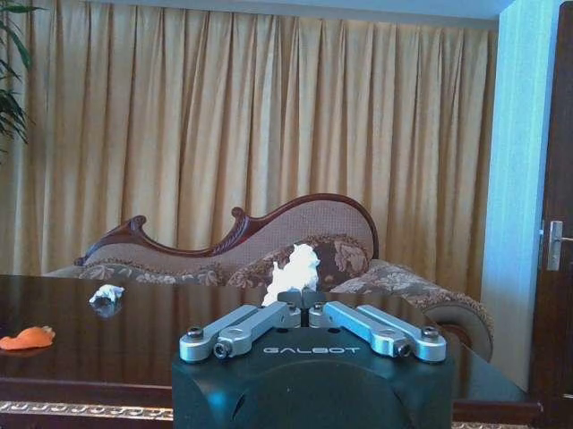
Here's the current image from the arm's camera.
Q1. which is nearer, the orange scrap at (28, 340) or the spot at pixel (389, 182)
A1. orange scrap at (28, 340)

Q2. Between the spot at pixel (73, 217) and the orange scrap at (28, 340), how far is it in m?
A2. 2.36

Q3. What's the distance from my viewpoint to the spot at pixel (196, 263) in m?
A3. 1.92

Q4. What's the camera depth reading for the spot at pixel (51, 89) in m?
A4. 2.44

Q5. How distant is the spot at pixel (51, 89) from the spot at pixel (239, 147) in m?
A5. 1.38

